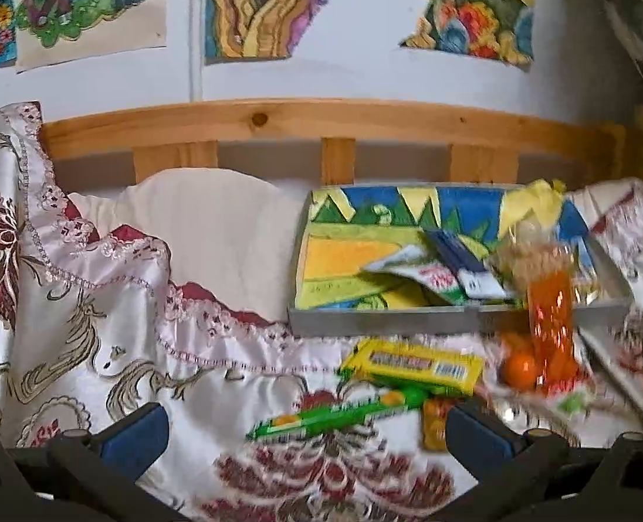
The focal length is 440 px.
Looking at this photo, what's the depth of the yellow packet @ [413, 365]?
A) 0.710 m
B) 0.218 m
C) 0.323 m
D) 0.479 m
C)
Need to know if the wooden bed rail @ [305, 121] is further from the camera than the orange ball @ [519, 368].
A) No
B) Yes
B)
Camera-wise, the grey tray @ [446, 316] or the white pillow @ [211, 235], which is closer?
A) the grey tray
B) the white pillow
A)
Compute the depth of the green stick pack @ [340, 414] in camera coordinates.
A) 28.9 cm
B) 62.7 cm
A)
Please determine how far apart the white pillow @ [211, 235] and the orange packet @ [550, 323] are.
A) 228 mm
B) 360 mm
B)
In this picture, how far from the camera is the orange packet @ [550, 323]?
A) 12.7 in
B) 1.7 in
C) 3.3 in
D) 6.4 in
A)
